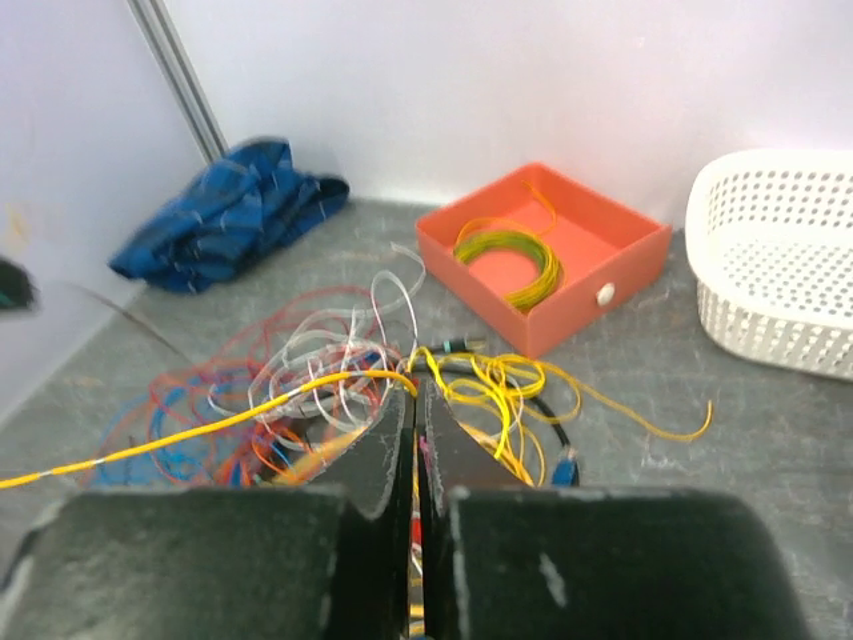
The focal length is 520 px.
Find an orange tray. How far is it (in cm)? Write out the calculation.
Pixel: (591, 239)
Endpoints: (461, 299), (612, 201)
Span in the image = √((612 - 461)² + (299 - 201)²) = 180 px
Real span ≈ 19.5 cm
Distance from the camera = focal length × real span / span in the image = 520 × 19.5 / 180 = 56.3 cm
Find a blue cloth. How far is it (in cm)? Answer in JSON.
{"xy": [249, 206], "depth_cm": 64.2}
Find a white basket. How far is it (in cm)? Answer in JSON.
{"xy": [768, 226], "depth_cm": 55.5}
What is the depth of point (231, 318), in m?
0.61
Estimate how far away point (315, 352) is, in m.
0.54
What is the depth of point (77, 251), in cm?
66.0
